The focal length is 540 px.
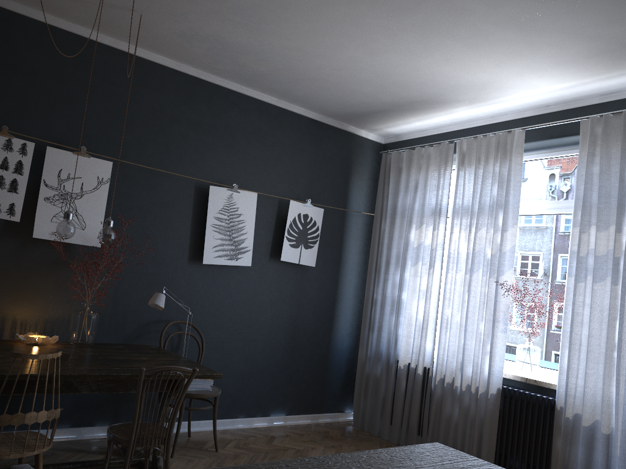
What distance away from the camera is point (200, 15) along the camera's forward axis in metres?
3.57

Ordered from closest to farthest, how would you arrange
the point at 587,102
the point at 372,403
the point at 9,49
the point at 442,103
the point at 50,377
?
1. the point at 50,377
2. the point at 9,49
3. the point at 587,102
4. the point at 442,103
5. the point at 372,403

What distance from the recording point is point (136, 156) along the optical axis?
167 inches

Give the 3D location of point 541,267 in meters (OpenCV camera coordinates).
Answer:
(1.88, 0.20, 4.46)

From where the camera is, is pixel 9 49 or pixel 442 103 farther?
pixel 442 103

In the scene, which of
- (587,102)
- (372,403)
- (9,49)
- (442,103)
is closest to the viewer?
(9,49)

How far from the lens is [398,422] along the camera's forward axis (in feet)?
16.1

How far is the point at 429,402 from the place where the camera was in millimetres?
4633

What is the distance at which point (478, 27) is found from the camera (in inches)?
129

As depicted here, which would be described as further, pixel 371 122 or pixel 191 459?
pixel 371 122

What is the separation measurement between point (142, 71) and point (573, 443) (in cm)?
417

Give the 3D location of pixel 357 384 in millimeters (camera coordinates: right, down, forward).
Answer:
(440, 1403, 5377)

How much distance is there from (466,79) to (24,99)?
125 inches

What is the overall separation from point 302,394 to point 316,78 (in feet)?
9.63

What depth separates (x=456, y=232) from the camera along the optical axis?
4689 millimetres

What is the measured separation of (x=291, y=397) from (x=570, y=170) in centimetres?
318

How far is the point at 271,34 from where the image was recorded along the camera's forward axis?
12.2ft

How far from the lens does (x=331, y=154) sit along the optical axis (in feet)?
17.8

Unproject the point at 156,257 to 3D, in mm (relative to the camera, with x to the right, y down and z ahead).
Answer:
(-1261, 115, 4359)

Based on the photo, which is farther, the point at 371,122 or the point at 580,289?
the point at 371,122

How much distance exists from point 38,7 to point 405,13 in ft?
8.24

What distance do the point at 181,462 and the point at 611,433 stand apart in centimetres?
286

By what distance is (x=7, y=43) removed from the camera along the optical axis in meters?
3.71
